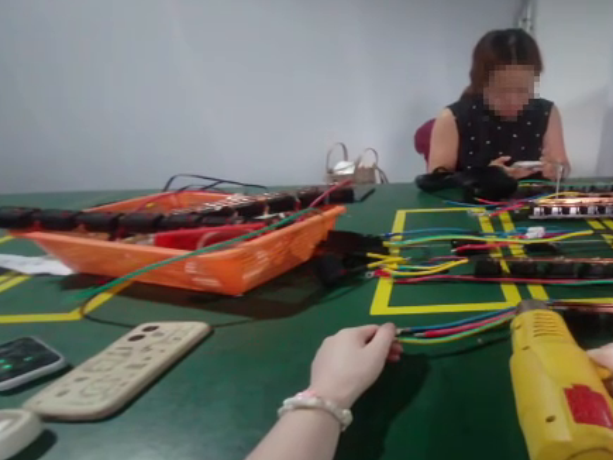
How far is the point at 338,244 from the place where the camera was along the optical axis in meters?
0.746

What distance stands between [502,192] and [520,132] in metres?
0.425

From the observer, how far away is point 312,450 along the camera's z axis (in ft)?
0.993

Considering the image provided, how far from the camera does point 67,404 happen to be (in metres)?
0.462

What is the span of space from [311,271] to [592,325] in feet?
1.383

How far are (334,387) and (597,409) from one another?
7.99 inches

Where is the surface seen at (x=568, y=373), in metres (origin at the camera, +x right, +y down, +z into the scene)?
(0.188, 0.142, 0.285)

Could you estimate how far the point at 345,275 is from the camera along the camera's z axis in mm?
665

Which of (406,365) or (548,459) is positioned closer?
(548,459)

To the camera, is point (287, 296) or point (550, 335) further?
point (287, 296)

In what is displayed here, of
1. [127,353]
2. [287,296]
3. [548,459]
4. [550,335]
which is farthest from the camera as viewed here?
[287,296]

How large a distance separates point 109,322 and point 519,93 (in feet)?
3.688

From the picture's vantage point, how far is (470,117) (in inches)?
51.69

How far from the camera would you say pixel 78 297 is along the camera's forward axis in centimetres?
74.5

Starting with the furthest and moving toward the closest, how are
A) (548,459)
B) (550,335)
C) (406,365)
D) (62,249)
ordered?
(62,249)
(406,365)
(550,335)
(548,459)

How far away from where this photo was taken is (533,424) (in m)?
0.259

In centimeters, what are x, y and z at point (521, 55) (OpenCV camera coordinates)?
(51.2, -57.4, 108.4)

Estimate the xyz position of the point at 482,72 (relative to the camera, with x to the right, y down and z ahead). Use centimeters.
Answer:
(44.9, -55.0, 118.2)

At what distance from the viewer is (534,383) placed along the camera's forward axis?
0.946ft

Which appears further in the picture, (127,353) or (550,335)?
(127,353)

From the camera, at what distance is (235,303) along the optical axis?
65.6 centimetres

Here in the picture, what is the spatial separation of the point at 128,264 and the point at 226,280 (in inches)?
7.07

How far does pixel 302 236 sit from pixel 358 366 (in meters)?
0.375
